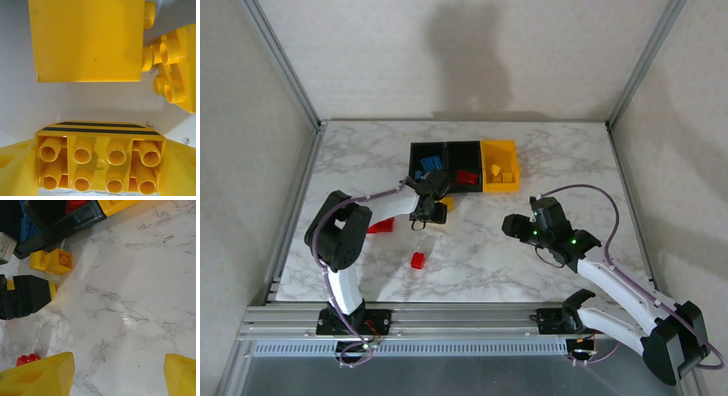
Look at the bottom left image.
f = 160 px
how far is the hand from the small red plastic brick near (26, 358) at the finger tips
28.5 centimeters
